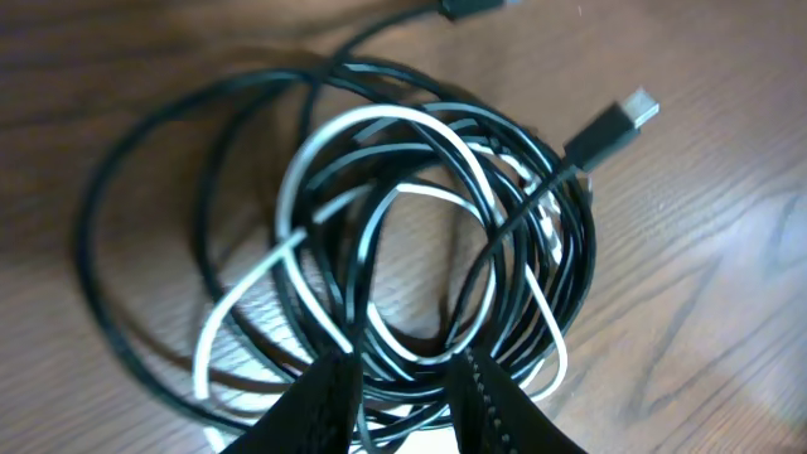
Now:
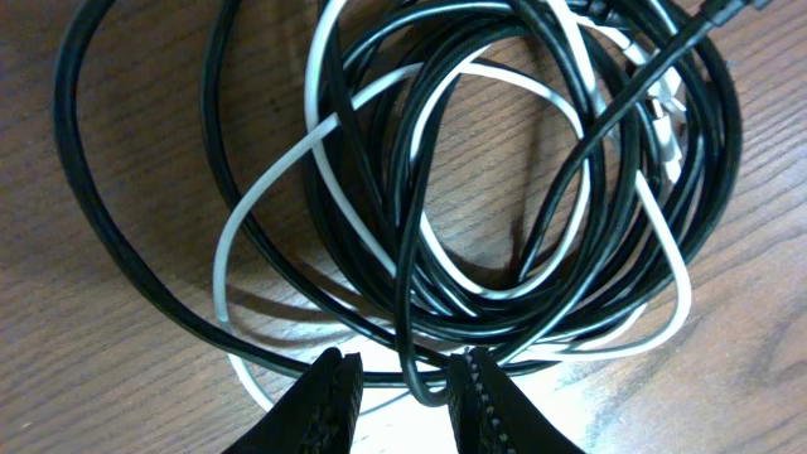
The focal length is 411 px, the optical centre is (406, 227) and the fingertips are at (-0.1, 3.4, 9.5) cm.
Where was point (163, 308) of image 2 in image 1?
[148, 390]
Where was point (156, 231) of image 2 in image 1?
[144, 324]
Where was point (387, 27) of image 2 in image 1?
[344, 161]
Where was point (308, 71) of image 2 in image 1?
[283, 198]
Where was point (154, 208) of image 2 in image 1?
[142, 305]
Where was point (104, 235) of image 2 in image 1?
[101, 327]
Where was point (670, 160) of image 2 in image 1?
[554, 248]
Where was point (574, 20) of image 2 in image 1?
[477, 157]
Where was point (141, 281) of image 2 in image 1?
[132, 368]
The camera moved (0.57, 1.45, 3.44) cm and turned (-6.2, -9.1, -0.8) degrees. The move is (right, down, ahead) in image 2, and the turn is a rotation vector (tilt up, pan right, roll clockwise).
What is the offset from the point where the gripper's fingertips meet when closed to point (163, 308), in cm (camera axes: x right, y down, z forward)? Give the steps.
In image 1: (148, 390)
Lens distortion: small
Corrected for the turn = (148, 390) rotated by (6.2, 9.1, 0.8) degrees = (236, 327)
Shift in x = 236 - 163 = 73 px
Pixels from centre = 236 - 406 = -170 px
Depth = (focal length · move right - pixels from centre · move ahead) / shift = (411 · 0.57 - (-170) · 3.44) / 73 = (234.27 - (-584.8)) / 73 = 819.07 / 73 = 11.2 cm
Right of the camera = (x - centre x) · depth / focal length = (163 - 406) · 11.2 / 411 = -6.6 cm
Down from the camera = (y - centre y) · depth / focal length = (308 - 227) · 11.2 / 411 = 2.2 cm
From the fingertips = (right, down, depth) - fingertips = (-6.6, 2.2, 11.2) - (-0.1, 3.4, 9.5) = (-6.5, -1.2, 1.7) cm
Would the fingertips close on that exact spot? no
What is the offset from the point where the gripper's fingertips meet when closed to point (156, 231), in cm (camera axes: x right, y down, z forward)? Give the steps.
In image 1: (144, 324)
Lens distortion: small
Corrected for the turn = (144, 324) rotated by (6.2, 9.1, 0.8) degrees = (231, 269)
Shift in x = 231 - 156 = 75 px
Pixels from centre = 231 - 406 = -175 px
Depth = (focal length · move right - pixels from centre · move ahead) / shift = (411 · 0.57 - (-175) · 3.44) / 75 = (234.27 - (-602)) / 75 = 836.27 / 75 = 11.2 cm
Right of the camera = (x - centre x) · depth / focal length = (156 - 406) · 11.2 / 411 = -6.8 cm
Down from the camera = (y - centre y) · depth / focal length = (231 - 227) · 11.2 / 411 = 0.1 cm
From the fingertips = (right, down, depth) - fingertips = (-6.8, 0.1, 11.2) - (-0.1, 3.4, 9.5) = (-6.7, -3.3, 1.7) cm
Would the fingertips close on that exact spot? no
